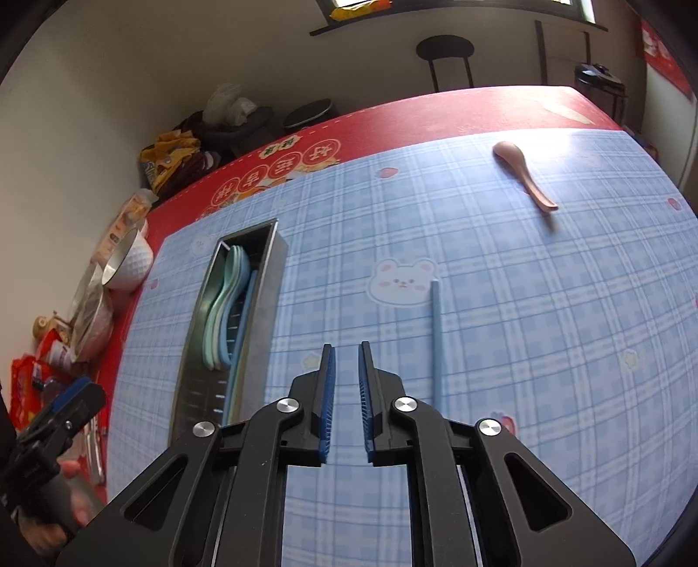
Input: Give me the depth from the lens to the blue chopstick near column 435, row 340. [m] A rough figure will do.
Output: 0.20
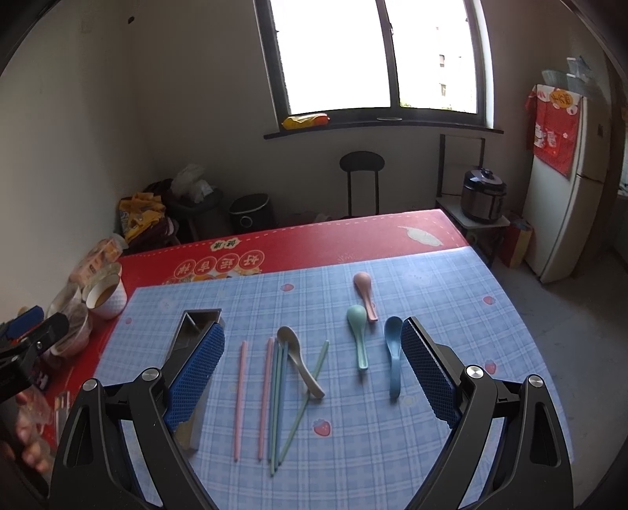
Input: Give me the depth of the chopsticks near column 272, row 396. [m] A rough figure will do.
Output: 0.34
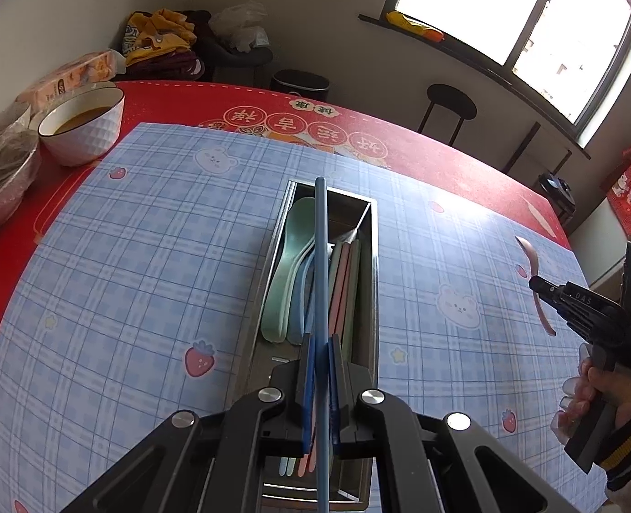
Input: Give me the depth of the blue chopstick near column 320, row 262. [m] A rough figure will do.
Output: 0.15
